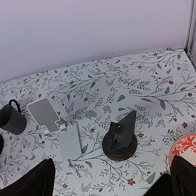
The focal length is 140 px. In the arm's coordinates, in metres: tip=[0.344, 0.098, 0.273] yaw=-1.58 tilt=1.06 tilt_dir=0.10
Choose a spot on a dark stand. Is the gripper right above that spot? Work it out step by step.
Dark stand: at (120, 137)
Spot straight below the gripper: (134, 177)
Error right in the image ~ -0.017 m
Error up in the image ~ 0.076 m
Image right, in the arm's axes = (cos(yaw), sin(yaw)) = (cos(-1.58), sin(-1.58)) = (-0.009, -1.000)
Image up, in the arm's axes = (-sin(yaw), cos(yaw)) = (1.000, -0.009)
Move = error right * image right + error up * image up = -0.017 * (-0.009, -1.000) + 0.076 * (1.000, -0.009) = (0.076, 0.016) m
New position = tip + move = (0.344, 0.098) + (0.076, 0.016) = (0.420, 0.114) m
Distance to move = sqrt(0.076**2 + 0.016**2) = 0.078 m
Lined up (within 0.02 m)? 0.078 >= 0.02, so no
